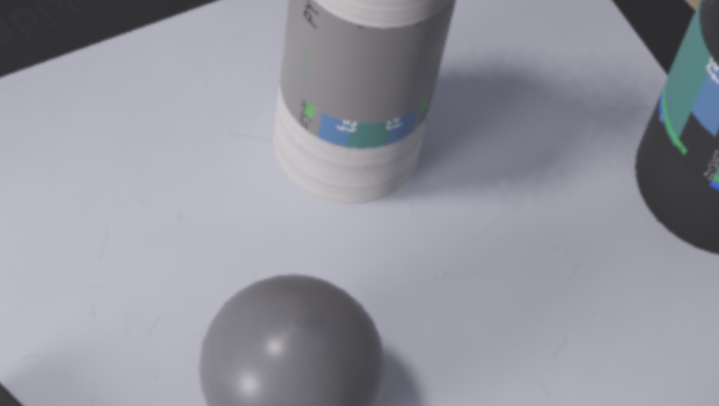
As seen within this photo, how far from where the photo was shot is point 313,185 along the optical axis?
70.7 cm

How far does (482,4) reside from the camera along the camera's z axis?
77.5cm

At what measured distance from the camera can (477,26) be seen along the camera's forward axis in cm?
76.8

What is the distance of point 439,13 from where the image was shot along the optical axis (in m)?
0.624
